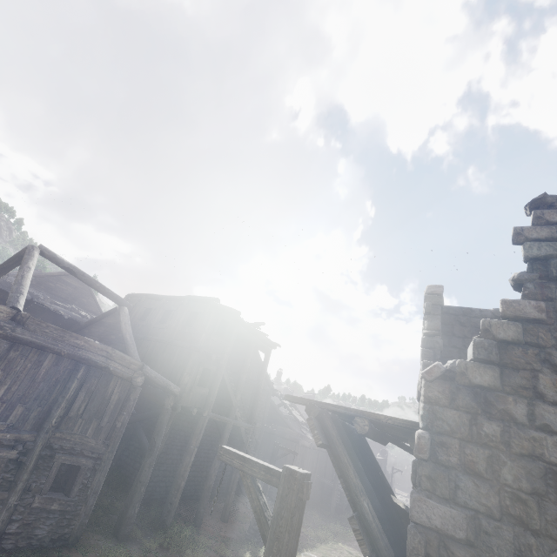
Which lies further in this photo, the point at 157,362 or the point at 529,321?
the point at 157,362

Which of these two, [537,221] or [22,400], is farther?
[22,400]

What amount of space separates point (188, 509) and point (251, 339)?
32.5 ft

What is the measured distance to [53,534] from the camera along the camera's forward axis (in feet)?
29.2

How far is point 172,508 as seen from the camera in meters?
12.9

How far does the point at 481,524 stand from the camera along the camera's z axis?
3.74m

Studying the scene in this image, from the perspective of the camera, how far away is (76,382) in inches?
375

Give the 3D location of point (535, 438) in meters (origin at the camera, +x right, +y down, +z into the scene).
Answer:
(3.65, 2.27, 3.96)

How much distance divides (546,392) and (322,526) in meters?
24.6

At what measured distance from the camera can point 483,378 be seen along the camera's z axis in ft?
14.7

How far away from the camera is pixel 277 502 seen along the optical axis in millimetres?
3523

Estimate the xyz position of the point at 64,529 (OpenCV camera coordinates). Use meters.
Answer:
(-7.04, 8.27, 9.17)

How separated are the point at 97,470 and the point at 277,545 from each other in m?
10.1

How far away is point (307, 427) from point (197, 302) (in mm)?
20273

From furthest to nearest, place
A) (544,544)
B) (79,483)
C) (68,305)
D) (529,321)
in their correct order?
(68,305)
(79,483)
(529,321)
(544,544)

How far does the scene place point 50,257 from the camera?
1292 cm

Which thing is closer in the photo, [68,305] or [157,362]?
[157,362]

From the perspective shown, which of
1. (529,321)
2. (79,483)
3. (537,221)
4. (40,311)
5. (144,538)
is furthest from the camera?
(40,311)

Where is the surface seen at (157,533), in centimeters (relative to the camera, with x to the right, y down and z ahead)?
(-507, 1070, 1170)

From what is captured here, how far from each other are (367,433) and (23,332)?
10.1 m

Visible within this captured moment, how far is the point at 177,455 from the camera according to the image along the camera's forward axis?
1599 cm

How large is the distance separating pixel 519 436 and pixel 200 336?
13407 millimetres

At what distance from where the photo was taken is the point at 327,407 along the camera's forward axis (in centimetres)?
554
